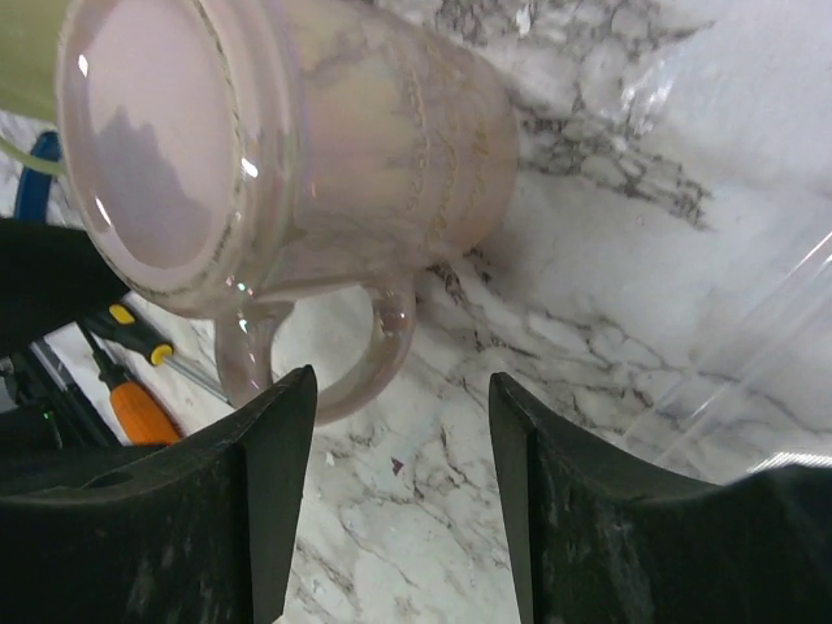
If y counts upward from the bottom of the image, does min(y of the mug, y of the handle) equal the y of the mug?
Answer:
no
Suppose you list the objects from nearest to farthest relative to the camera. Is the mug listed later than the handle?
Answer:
no
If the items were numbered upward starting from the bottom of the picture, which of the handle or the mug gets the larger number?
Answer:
the mug
